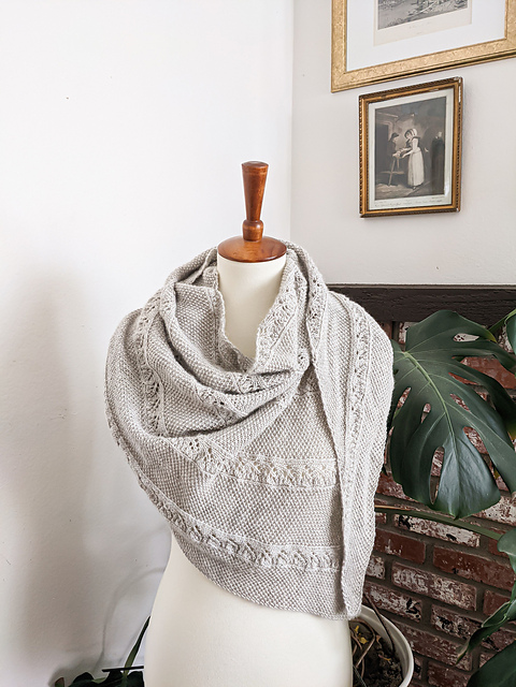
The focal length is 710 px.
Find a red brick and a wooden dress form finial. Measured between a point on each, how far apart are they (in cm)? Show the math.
Red brick: at (434, 586), depth ~ 159.2 cm
Wooden dress form finial: at (253, 222), depth ~ 104.8 cm
Offset in the image plane ~ 82.7 cm
Depth offset = 159.2 - 104.8 = 54.4 cm
Total distance = sqrt(offset in the image plane**2 + depth offset**2) = sqrt(82.7**2 + 54.4**2) = 99.0 cm
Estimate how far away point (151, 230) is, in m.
1.435
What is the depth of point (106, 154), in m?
1.331
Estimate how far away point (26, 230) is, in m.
1.213
